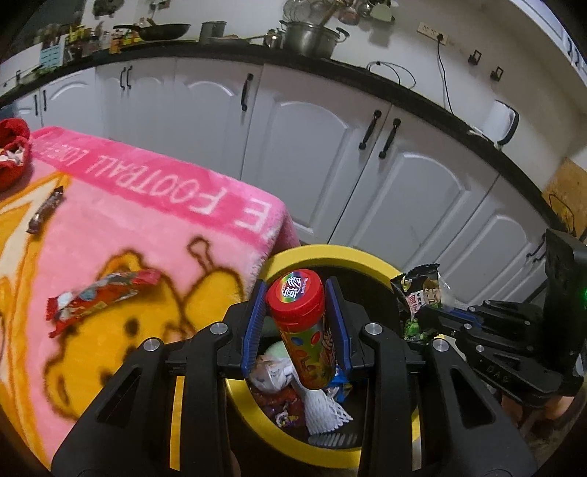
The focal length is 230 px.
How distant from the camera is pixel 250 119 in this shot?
0.66 meters

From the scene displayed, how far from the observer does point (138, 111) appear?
2.589 feet

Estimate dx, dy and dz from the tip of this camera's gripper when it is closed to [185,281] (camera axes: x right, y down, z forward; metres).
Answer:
(-0.083, 0.003, 0.027)

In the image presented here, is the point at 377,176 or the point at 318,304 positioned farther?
the point at 377,176

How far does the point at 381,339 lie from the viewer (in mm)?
67

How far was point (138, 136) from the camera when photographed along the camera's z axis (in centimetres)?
88.8

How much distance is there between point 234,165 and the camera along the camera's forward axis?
31.20 inches

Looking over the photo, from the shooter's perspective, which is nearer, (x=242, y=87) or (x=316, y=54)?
(x=242, y=87)

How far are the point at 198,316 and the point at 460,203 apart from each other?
731 mm

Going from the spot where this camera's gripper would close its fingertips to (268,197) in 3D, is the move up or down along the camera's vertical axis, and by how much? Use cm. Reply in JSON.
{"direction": "up", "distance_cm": 7.8}

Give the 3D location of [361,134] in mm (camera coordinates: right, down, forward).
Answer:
(191, -275, 571)

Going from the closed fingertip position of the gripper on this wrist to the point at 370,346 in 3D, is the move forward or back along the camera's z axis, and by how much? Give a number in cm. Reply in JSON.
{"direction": "back", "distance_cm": 6.3}

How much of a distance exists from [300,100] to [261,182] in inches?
13.02

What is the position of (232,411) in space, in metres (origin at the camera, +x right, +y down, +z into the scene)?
(-0.051, 0.149, 0.140)

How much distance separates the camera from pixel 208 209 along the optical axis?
0.22m

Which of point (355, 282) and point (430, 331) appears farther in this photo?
point (355, 282)

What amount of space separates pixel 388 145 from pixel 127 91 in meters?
1.20

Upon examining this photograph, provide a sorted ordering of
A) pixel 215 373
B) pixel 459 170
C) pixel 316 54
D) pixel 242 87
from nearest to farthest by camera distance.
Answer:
pixel 215 373
pixel 459 170
pixel 242 87
pixel 316 54

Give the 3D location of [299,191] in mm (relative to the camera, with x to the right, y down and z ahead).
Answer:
(20, -141, 761)

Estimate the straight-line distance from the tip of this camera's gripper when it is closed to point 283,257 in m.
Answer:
0.14

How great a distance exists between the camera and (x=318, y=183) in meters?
0.72

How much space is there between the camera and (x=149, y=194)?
21.6cm

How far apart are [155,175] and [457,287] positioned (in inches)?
39.98

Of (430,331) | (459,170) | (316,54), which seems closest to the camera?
(430,331)

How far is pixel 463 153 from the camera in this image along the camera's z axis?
0.47 metres

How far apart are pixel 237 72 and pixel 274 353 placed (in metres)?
0.77

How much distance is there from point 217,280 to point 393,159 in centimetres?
58.9
